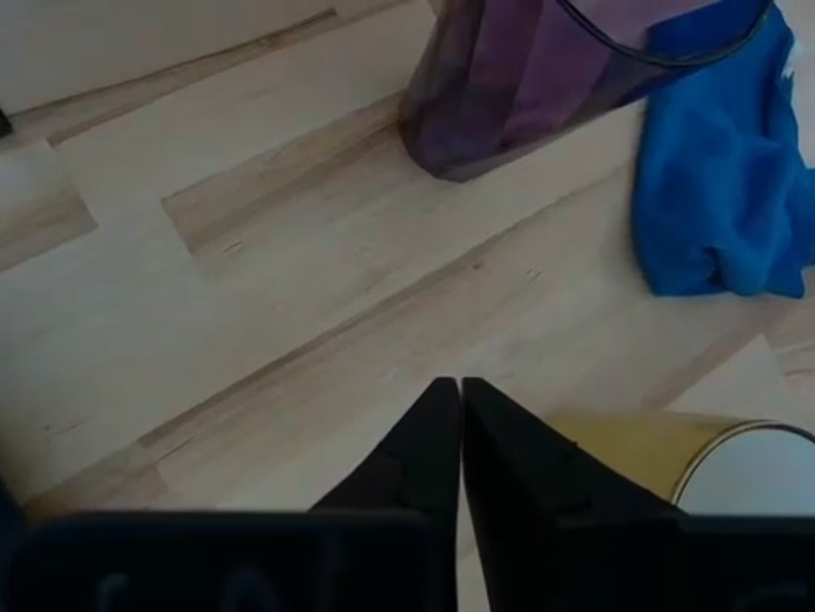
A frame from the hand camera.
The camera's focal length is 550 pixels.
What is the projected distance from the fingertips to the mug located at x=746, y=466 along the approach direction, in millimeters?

70 millimeters.

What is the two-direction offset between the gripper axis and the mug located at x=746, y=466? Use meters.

Right: 0.111 meters; down: 0.065 meters.

